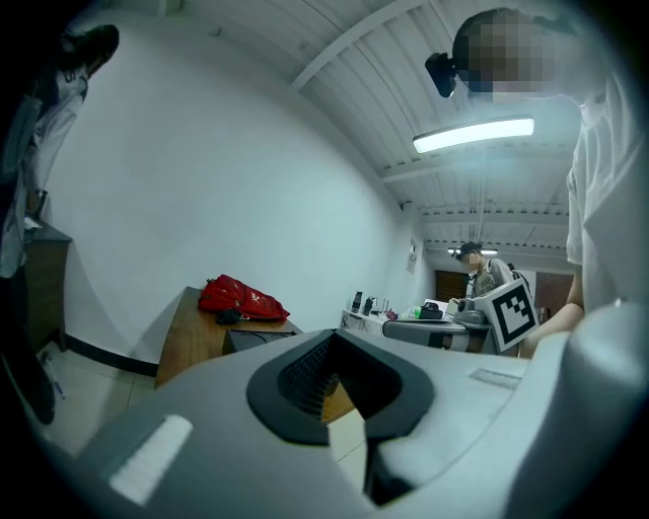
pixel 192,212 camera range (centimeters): 75.6
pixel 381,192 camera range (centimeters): 223.3
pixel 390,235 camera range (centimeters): 251.1
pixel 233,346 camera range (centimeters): 30.9
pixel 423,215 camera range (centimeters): 311.9
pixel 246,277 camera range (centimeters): 103.7
